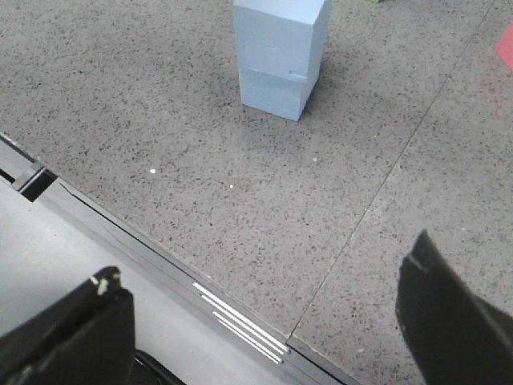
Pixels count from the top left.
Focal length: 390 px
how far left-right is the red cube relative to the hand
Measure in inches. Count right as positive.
9.9
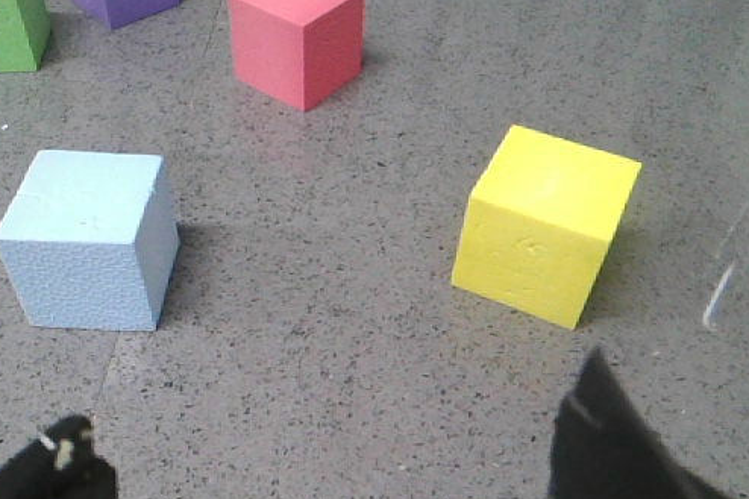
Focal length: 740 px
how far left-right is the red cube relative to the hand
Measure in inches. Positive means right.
-0.6
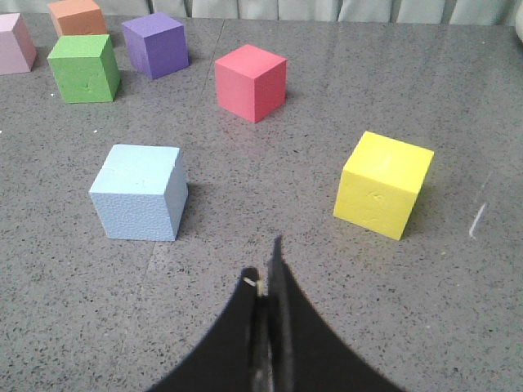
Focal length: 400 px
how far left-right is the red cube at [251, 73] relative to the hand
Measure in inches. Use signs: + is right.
-0.6
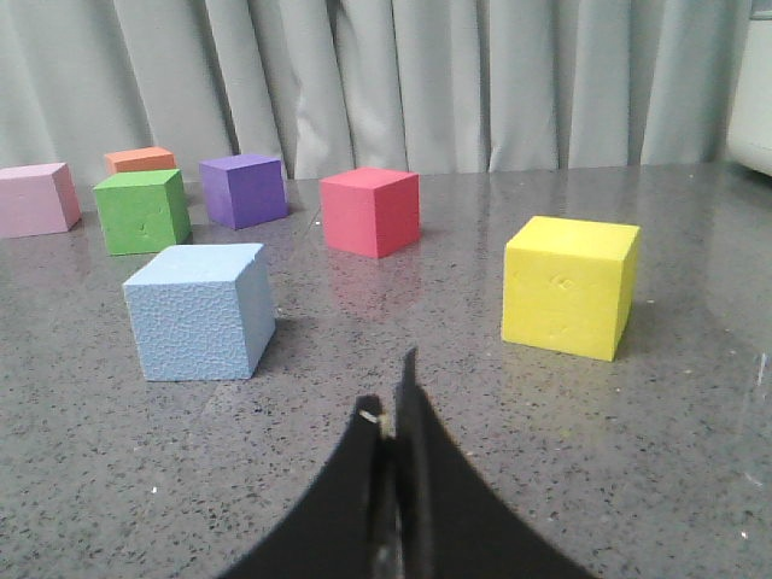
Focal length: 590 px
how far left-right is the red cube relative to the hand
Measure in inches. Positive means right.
-0.6
